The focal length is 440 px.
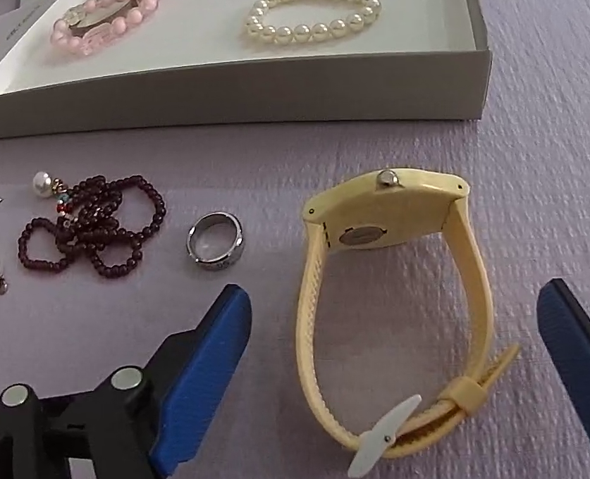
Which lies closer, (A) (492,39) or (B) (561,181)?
(B) (561,181)

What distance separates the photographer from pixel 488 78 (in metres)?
0.14

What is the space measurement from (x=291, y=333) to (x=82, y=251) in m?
0.10

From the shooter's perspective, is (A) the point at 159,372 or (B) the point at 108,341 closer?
(A) the point at 159,372

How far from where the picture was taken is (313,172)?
0.540 feet

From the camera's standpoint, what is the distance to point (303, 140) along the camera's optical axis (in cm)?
17.4

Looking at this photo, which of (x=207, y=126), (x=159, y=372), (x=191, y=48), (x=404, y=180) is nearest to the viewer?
(x=159, y=372)

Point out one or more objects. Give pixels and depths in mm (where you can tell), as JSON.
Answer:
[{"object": "pearl bracelet", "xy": [314, 10]}, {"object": "dark red bead string", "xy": [94, 224]}, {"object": "silver ring", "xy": [216, 252]}, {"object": "grey box tray", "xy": [228, 98], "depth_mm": 170}, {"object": "pink bead bracelet", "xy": [108, 18]}, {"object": "yellow watch", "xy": [388, 313], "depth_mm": 130}]

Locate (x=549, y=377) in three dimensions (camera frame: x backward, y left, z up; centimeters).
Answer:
(-10.7, -7.1, -4.4)

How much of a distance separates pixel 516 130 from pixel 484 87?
0.03 m

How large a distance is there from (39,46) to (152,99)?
20.7 centimetres

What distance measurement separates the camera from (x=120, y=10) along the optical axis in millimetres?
264

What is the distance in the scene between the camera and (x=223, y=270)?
0.496 ft

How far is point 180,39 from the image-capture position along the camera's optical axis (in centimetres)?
23.8

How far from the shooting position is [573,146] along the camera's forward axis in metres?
0.14

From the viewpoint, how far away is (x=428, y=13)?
20.5 cm

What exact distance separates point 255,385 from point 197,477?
0.04m

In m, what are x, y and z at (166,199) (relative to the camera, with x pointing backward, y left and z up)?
(-0.173, 0.053, 0.015)
